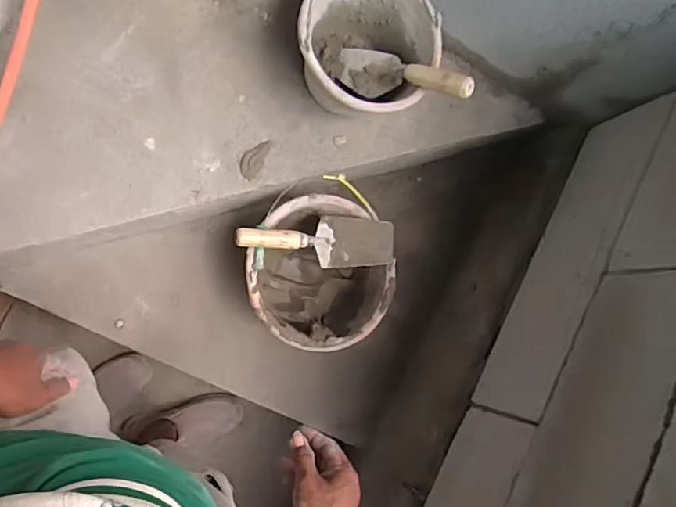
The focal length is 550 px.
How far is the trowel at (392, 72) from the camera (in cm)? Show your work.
Opposite edges: (338, 69), (473, 91)
Real size ≈ 23.5 cm
Size in pixels = sqrt((473 - 338)^2 + (91 - 69)^2) = 137 px
Depth = focal length * real size / size in pixels = 550 * 23.5 / 137 = 94.3 cm
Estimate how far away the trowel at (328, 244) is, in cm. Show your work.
Opposite edges: (235, 242), (394, 242)
Real size ≈ 29.3 cm
Size in pixels = 394 - 235 = 159 px
Depth = focal length * real size / size in pixels = 550 * 29.3 / 159 = 101.4 cm
